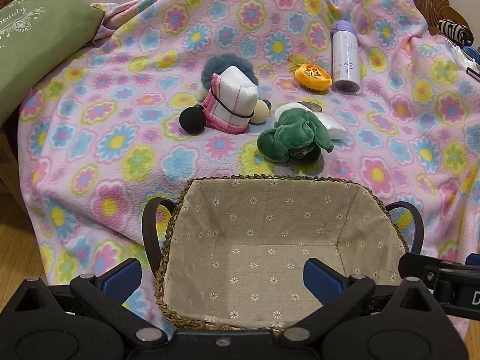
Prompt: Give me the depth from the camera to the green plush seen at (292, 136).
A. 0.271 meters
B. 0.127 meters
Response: A.

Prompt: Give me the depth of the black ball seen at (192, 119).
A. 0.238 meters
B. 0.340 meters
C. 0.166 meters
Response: B.

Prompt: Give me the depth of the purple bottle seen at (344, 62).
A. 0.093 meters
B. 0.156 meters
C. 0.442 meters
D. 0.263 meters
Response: C.

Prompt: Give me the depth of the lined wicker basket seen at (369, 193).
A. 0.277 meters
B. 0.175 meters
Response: A.

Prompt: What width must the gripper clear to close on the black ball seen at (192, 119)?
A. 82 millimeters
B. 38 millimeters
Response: B.

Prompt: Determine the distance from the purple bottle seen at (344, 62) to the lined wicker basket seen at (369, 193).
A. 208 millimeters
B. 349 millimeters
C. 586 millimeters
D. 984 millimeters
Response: B.

